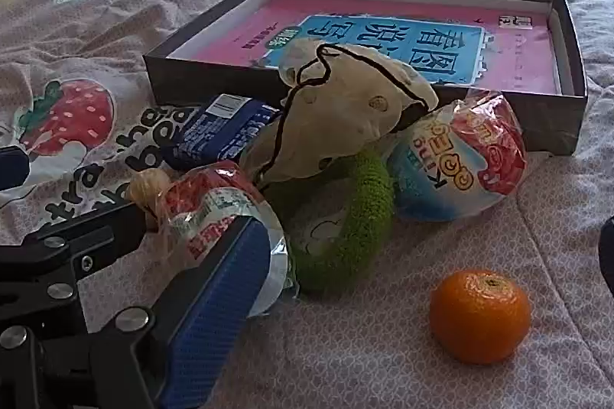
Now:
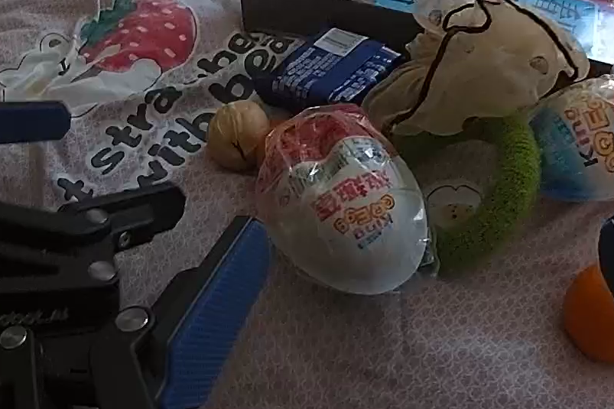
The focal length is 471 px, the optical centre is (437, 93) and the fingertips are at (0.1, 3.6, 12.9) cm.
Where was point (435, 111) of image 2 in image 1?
[296, 157]
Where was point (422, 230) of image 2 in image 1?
[283, 261]
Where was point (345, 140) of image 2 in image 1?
[209, 192]
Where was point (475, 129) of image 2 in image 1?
[336, 168]
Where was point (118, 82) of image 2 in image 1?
[52, 164]
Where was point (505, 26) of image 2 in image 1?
[346, 74]
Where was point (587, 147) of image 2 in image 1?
[434, 170]
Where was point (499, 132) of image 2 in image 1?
[352, 168]
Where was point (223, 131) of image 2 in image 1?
[135, 196]
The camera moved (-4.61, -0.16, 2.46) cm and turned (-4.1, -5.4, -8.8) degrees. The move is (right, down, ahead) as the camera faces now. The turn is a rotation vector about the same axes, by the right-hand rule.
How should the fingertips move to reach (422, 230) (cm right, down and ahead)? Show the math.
In image 1: (283, 261)
Lens distortion: too large to triangulate
Depth by eye ≈ 14.6 cm
Right of the camera ≈ -0.5 cm
Down from the camera ≈ 4.4 cm
Offset = (right, down, depth) - fingertips = (-0.5, 4.4, 14.6) - (0.1, 3.6, 12.9) = (-0.6, 0.8, 1.7) cm
Between the fingers? maybe
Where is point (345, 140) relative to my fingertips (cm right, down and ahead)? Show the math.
In image 1: (209, 192)
Lens distortion: too large to triangulate
Depth by eye ≈ 15.0 cm
Right of the camera = (x - centre x) · depth / focal length = (345 - 437) · 15.0 / 471 = -2.9 cm
Down from the camera = (y - centre y) · depth / focal length = (140 - 93) · 15.0 / 471 = 1.5 cm
Offset = (right, down, depth) - fingertips = (-2.9, 1.5, 15.0) - (0.1, 3.6, 12.9) = (-3.0, -2.1, 2.1) cm
Between the fingers? no
